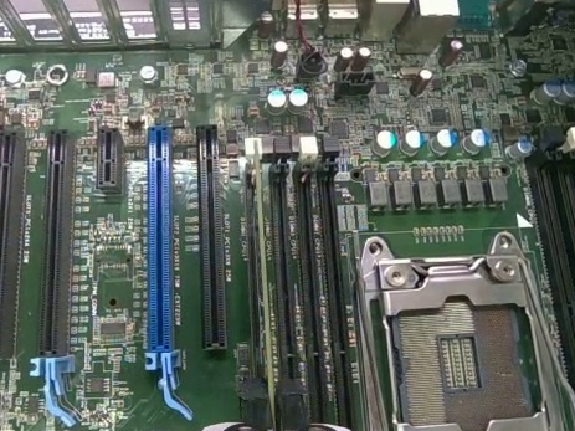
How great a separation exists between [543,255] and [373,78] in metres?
0.10

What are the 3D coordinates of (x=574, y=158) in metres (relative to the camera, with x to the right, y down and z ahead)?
(0.120, -0.024, 0.213)

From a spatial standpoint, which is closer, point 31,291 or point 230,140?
point 31,291

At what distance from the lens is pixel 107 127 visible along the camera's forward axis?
0.20m

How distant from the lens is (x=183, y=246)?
0.639 feet

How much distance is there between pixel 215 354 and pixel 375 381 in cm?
6.1

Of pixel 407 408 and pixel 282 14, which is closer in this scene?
pixel 407 408

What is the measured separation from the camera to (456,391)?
19.2 cm

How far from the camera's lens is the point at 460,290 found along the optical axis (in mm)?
198

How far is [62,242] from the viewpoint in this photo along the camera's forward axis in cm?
18.9

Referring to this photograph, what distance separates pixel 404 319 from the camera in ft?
0.64

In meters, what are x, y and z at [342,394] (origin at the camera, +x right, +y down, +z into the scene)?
(0.020, 0.068, 0.188)

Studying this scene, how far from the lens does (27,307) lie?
0.596ft

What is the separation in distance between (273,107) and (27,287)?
12.4 centimetres

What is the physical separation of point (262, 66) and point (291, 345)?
12.2cm

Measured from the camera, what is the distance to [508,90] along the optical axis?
0.23 meters

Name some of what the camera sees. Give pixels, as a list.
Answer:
- ram (262,246)
